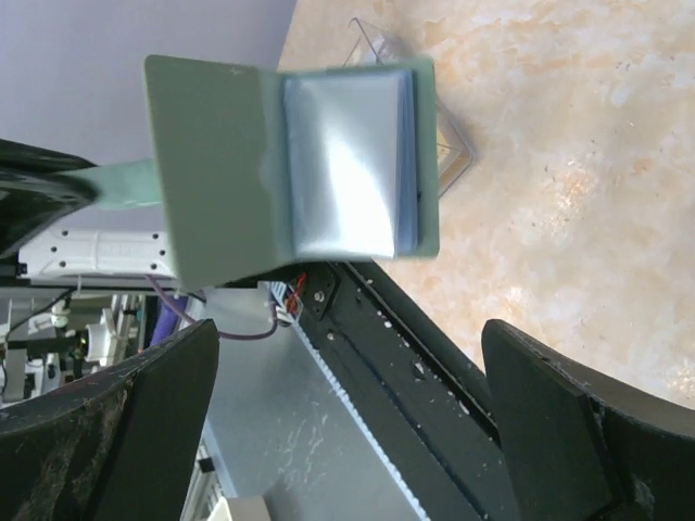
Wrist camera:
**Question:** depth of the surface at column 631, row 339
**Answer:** About 31.6 centimetres.

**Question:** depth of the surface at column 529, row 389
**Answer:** About 10.7 centimetres.

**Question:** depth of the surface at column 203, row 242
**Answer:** About 22.0 centimetres.

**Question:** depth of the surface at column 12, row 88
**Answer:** About 65.4 centimetres.

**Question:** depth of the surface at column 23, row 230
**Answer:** About 23.2 centimetres.

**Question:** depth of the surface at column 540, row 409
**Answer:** About 10.1 centimetres.

